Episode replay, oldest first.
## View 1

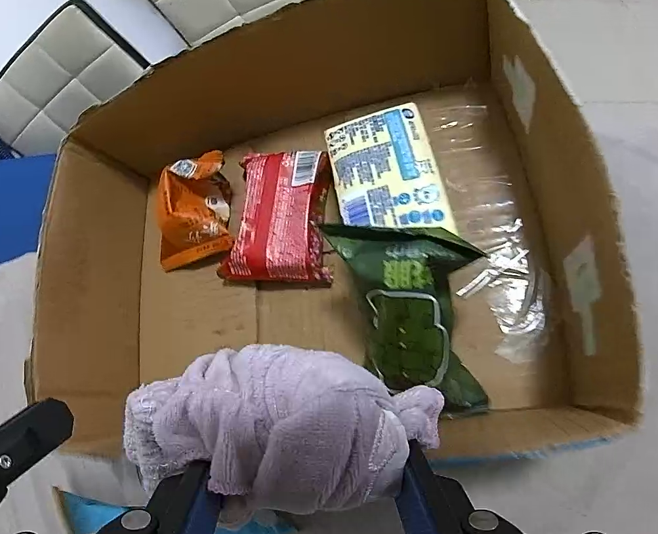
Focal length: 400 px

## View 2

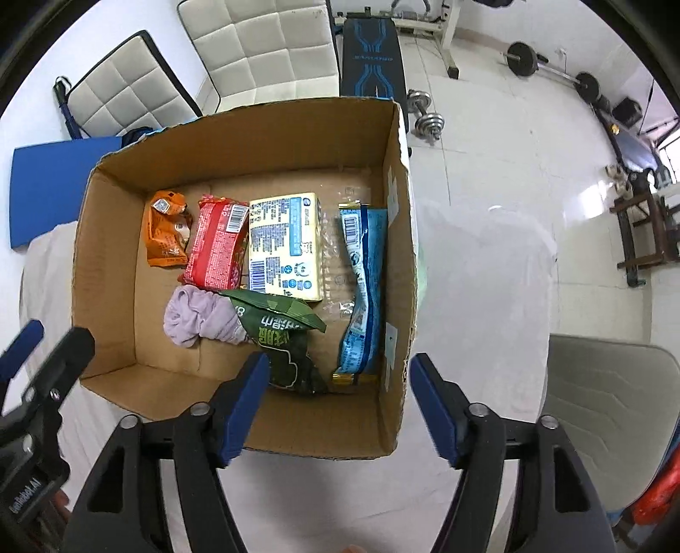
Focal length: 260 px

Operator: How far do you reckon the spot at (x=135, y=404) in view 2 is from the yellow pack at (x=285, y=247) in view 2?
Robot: 20.6 cm
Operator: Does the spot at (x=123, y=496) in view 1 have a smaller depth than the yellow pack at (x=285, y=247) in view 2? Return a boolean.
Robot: false
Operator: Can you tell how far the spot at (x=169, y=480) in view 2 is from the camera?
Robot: 25.7 cm
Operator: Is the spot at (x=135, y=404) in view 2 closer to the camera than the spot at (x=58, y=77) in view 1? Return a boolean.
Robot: true
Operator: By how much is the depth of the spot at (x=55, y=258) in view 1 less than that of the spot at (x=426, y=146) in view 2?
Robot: 74.0 cm
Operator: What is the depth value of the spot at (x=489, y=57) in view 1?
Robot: 24.9 cm
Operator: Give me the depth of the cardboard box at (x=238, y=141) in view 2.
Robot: 20.4 cm
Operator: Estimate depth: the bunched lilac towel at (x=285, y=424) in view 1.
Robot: 8.3 cm
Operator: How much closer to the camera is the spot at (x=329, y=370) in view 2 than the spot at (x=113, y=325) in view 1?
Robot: 4.4 cm
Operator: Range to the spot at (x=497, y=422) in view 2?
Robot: 6.1 cm
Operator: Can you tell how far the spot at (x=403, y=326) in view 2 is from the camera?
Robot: 16.4 cm
